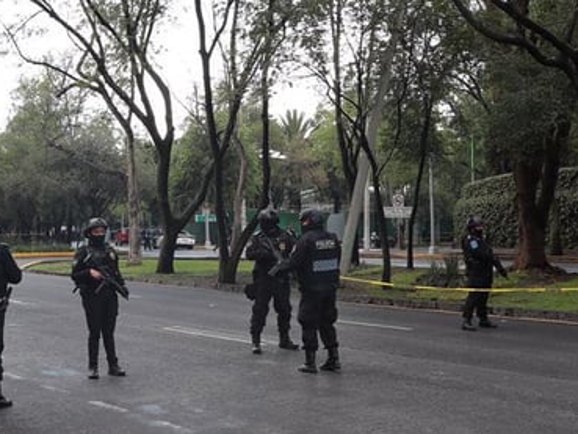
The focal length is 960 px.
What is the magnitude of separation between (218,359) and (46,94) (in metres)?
44.4

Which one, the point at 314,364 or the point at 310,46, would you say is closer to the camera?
the point at 314,364

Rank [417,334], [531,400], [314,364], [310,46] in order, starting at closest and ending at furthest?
[531,400] → [314,364] → [417,334] → [310,46]

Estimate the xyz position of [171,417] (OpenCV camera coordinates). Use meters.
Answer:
(-0.97, 1.66, 7.85)

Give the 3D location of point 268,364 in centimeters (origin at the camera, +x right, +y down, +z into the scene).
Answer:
(-24, 169, 1104)

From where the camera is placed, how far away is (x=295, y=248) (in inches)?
423

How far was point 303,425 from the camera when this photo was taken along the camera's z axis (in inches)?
298

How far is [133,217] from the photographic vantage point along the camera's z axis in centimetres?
3624

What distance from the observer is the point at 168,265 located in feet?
105

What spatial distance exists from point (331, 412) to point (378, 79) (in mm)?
19004

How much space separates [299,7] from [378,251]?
32.7m

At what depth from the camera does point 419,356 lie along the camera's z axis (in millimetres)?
11863

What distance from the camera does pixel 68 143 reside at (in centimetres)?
5574

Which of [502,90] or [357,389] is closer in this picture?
[357,389]

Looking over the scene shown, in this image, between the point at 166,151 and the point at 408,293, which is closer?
the point at 408,293

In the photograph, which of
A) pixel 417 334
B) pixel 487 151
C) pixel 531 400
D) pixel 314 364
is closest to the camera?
pixel 531 400

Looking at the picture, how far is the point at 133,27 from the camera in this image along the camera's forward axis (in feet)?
93.6

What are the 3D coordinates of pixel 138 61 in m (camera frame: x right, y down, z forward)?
(-4.74, -4.87, 30.01)

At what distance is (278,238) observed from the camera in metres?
12.6

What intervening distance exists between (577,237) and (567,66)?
24.7 meters

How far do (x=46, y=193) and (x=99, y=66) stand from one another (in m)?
29.0

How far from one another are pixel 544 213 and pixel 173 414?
2159 cm

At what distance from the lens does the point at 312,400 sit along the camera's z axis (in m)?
8.71
